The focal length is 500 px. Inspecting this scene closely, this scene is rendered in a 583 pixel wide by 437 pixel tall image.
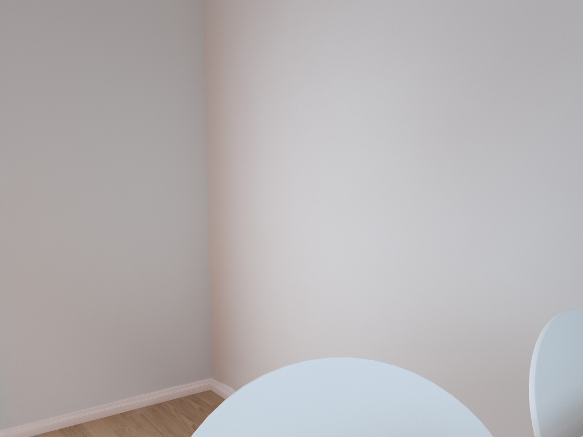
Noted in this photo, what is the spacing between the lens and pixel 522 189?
4.34ft

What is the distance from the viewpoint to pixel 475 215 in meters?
1.44

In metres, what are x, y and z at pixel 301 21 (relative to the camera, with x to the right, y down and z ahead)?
(0.10, -0.78, 2.06)

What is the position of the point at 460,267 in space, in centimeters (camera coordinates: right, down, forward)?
(54, 16, 149)

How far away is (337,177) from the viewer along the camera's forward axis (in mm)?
1915

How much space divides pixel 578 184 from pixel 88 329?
2155 millimetres

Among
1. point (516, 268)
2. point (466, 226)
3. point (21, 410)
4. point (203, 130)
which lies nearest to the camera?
point (516, 268)

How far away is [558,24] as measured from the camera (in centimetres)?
123

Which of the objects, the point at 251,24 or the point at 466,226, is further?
the point at 251,24

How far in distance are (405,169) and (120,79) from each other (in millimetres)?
1580

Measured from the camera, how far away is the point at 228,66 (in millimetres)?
2569

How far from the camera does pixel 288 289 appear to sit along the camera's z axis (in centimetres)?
220

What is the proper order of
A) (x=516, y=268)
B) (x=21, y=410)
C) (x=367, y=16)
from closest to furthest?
1. (x=516, y=268)
2. (x=367, y=16)
3. (x=21, y=410)

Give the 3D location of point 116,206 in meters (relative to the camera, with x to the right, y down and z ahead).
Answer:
(-0.80, -0.03, 2.52)

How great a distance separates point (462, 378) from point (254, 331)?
45.7 inches

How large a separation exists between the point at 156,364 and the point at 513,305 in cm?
190

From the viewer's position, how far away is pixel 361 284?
6.00ft

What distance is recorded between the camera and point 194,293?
277 centimetres

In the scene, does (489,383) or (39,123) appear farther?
(39,123)

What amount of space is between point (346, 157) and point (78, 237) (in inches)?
53.9

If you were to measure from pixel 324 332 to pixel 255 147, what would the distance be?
0.91 metres

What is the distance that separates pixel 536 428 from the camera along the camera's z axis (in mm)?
722

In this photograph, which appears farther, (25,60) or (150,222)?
(150,222)
